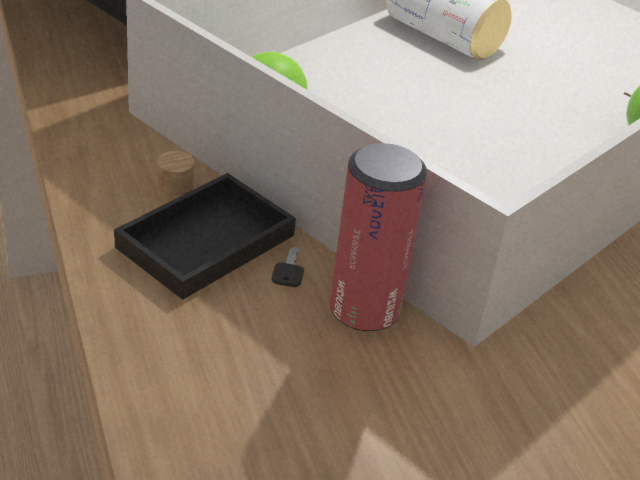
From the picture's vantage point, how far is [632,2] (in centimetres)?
122.9

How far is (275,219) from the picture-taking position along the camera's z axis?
2.791 ft

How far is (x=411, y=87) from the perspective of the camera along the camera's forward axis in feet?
3.429

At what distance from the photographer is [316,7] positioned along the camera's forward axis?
108.0 cm

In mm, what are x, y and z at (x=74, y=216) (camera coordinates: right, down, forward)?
(-195, -19, 843)

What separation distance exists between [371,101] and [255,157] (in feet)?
0.649

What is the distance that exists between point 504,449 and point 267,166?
301 mm

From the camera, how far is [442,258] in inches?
29.68

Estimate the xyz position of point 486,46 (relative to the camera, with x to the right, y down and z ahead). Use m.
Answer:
(0.171, -0.198, 1.087)

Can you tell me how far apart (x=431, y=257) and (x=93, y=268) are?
0.253m

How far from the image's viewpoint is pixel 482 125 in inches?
39.45

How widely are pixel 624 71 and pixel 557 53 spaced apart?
0.072m

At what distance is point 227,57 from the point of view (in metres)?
0.834

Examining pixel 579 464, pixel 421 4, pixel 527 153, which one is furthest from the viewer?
pixel 421 4

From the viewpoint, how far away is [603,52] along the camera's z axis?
3.746 ft

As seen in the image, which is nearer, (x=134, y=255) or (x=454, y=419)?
(x=454, y=419)

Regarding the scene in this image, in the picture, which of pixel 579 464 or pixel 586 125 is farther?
pixel 586 125

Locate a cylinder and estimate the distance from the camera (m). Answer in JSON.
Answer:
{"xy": [175, 172], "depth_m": 0.862}

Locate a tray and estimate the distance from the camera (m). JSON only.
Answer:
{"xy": [204, 234], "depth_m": 0.836}
